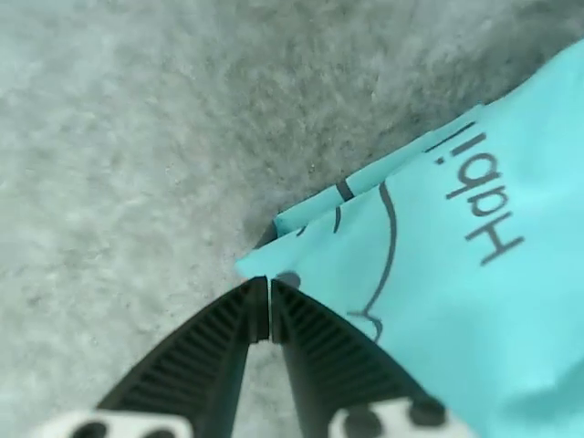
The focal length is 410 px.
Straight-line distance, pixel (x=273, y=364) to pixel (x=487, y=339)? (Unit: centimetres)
Looks like 9.3 centimetres.
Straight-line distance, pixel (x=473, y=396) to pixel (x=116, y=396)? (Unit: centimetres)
Looks like 13.1 centimetres.
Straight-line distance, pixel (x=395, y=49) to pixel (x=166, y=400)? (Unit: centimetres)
Looks like 14.8 centimetres.
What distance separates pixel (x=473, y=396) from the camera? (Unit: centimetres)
It's roughly 15.6 centimetres from the lens.
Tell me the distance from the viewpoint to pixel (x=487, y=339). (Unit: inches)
Close to 6.1 inches.
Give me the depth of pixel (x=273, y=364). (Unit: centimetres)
Maybe 19.4 centimetres.
